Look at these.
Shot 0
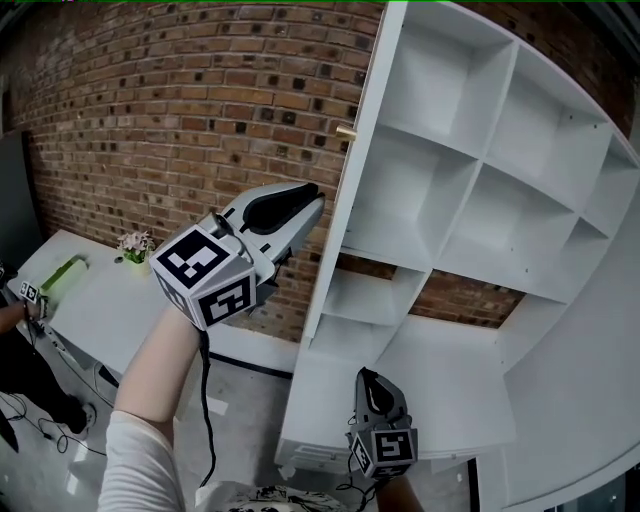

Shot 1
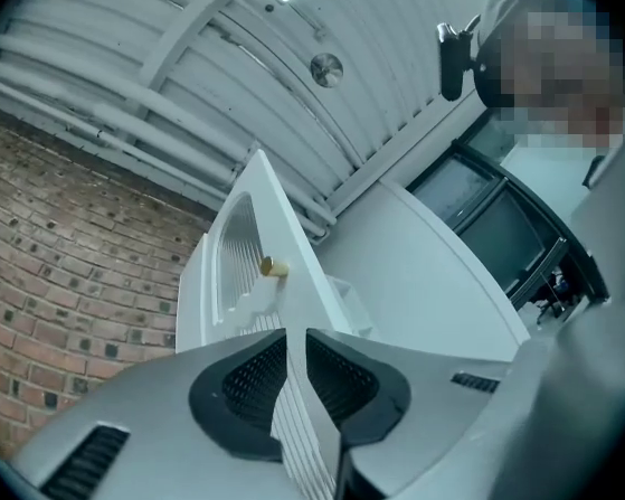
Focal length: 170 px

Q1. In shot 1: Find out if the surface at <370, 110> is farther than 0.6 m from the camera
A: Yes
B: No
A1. A

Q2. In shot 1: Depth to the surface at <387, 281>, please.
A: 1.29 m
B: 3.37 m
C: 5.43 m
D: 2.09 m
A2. A

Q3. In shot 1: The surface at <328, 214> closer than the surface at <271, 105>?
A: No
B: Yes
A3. A

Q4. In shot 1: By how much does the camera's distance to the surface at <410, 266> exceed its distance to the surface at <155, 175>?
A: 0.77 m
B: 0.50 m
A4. B

